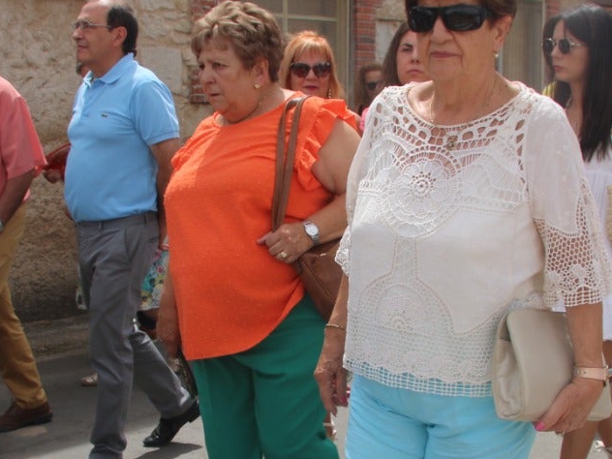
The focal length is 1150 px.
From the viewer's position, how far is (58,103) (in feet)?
29.6

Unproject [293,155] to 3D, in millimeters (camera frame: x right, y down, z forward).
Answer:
(-36, -220, 3501)

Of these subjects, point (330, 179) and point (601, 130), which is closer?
point (330, 179)

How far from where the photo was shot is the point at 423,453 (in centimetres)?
272

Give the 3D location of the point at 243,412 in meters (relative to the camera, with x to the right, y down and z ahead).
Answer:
(-0.20, 0.59, 3.65)

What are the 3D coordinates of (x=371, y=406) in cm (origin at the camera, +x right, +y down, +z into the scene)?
(16, 43, 275)

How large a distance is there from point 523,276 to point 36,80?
6.88 meters

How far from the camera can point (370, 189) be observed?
2.77 metres

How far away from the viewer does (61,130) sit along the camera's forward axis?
913cm

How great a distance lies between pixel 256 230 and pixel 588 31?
4.79ft

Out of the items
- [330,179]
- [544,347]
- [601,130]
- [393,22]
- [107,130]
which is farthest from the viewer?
[393,22]

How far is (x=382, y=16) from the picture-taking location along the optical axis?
11.9 meters

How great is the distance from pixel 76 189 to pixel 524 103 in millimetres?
3074

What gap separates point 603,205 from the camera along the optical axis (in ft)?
14.3

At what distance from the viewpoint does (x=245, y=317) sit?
11.4 feet

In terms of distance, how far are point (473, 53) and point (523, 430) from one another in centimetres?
88

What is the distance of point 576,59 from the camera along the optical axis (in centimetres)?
414

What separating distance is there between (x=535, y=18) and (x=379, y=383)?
13.2 meters

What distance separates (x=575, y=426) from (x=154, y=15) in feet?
25.3

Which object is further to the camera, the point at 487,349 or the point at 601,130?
the point at 601,130

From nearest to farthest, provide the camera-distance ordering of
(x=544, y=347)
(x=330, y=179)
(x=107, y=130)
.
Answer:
(x=544, y=347)
(x=330, y=179)
(x=107, y=130)

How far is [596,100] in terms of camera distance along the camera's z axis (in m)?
4.20

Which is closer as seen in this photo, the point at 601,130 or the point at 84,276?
the point at 601,130
